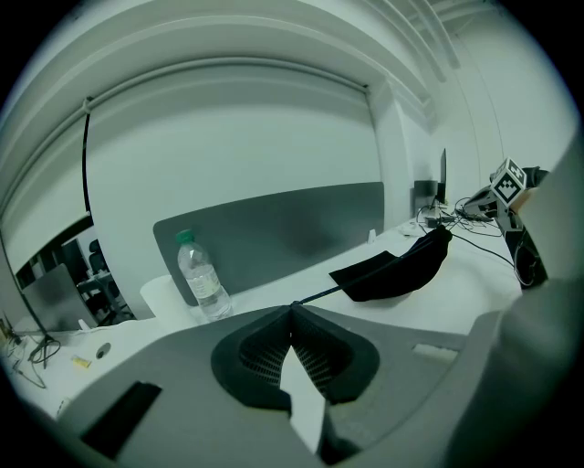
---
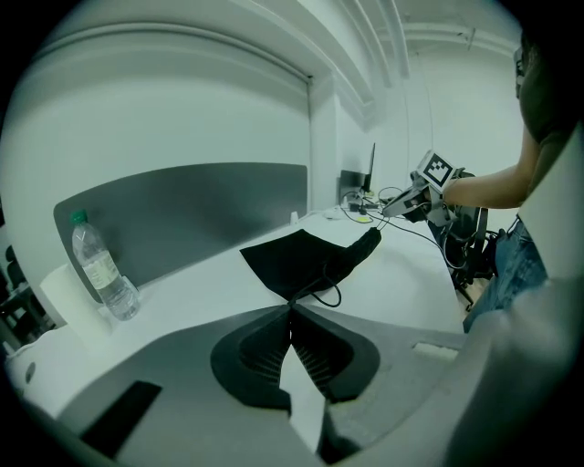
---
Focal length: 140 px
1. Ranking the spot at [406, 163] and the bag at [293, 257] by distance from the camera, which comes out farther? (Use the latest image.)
spot at [406, 163]
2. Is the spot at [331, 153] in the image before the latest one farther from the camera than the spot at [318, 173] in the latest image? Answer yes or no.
No
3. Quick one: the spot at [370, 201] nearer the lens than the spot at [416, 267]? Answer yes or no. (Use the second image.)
No
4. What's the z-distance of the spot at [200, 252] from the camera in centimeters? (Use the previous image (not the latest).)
25.1
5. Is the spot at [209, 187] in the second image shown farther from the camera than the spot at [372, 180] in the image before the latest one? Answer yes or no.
No
